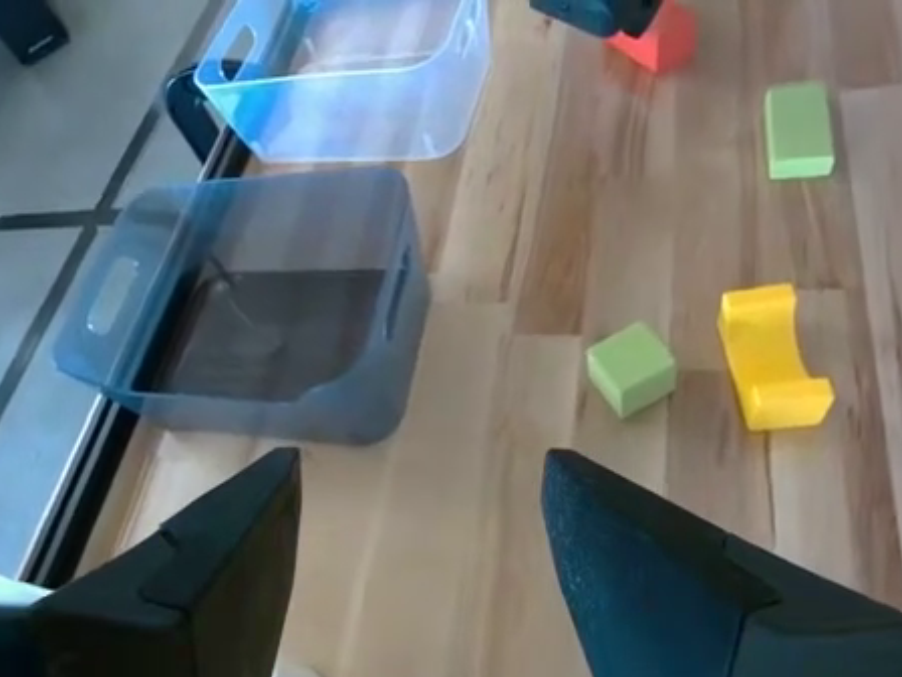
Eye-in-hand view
From the camera's view, the space between the green block near (x=631, y=359) and the yellow arch lies on which side of the yellow arch, left or right?
Answer: Left.
To set a sponge in the same half of the image as the yellow arch, should the robot put it in the right or left half?
Answer: Right.
If grasping right here misses the green block near (x=631, y=359), was the gripper too far to the left or right in the camera view?
Answer: Left.
